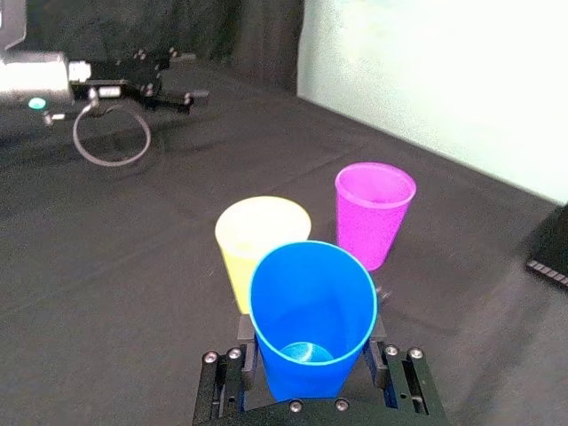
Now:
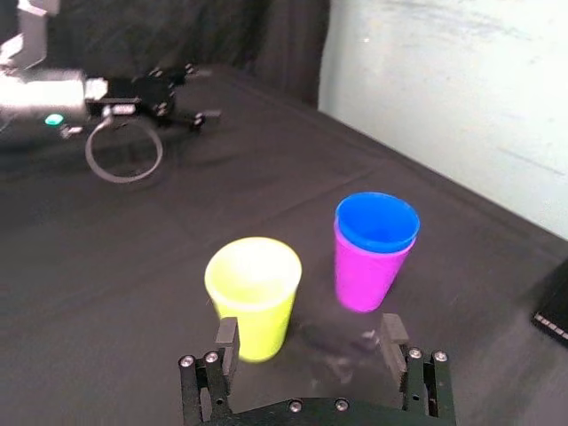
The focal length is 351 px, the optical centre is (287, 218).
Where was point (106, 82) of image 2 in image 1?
[89, 65]
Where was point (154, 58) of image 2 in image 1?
[130, 53]
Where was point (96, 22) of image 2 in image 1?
[67, 16]
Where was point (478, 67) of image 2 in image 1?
[451, 49]
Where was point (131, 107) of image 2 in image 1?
[117, 90]
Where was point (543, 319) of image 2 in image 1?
[536, 265]
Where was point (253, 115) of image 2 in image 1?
[236, 103]
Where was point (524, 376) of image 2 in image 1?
[525, 316]
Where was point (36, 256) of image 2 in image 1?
[28, 242]
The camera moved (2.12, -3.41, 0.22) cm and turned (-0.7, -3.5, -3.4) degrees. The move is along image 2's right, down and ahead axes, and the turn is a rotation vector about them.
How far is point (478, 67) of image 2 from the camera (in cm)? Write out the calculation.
In image 1: (451, 49)
Lens distortion: small
Corrected for the turn = (451, 49) rotated by (0.7, 3.5, 3.4) degrees = (489, 49)
Parallax in y = 49 - 67 = -18 px
Pixels from centre = 49 - 218 = -169 px
Depth = (focal length * move down - pixels from centre * move ahead) / parallax = (351 * (-3.41) - (-169) * 0.22) / (-18) = (-1196.91 - (-37.18)) / (-18) = -1159.73 / (-18) = 64.4 cm
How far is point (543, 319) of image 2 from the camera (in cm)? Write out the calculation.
In image 1: (536, 265)
Lens distortion: small
Corrected for the turn = (536, 265) rotated by (0.7, 3.5, 3.4) degrees = (566, 279)
Parallax in y = 279 - 319 = -40 px
Pixels from centre = 279 - 218 = 61 px
Depth = (focal length * move down - pixels from centre * move ahead) / parallax = (351 * (-3.41) - 61 * 0.22) / (-40) = (-1196.91 - 13.42) / (-40) = -1210.33 / (-40) = 30.3 cm
